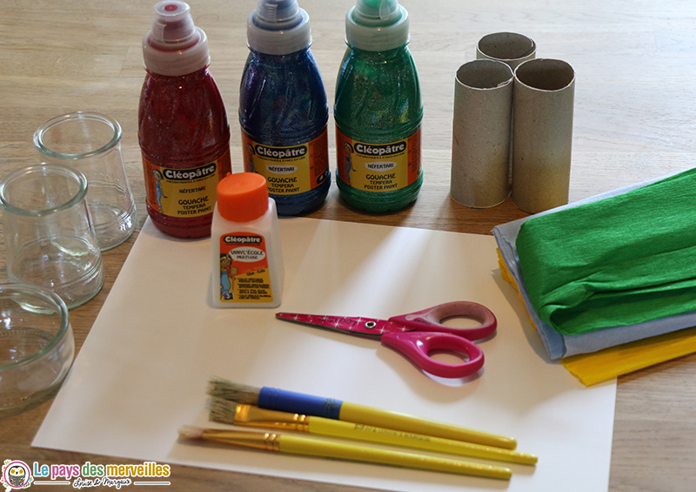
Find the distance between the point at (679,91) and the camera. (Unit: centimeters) Close to 97 centimeters.
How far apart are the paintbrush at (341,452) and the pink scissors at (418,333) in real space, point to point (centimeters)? That's roughly 10 centimeters.
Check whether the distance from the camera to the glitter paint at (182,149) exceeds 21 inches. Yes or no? Yes
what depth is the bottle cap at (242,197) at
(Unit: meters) I'd estimate 0.76 meters.
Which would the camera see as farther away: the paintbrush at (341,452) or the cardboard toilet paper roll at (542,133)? The cardboard toilet paper roll, by depth.
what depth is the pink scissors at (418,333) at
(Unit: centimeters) It's 76 centimeters away.
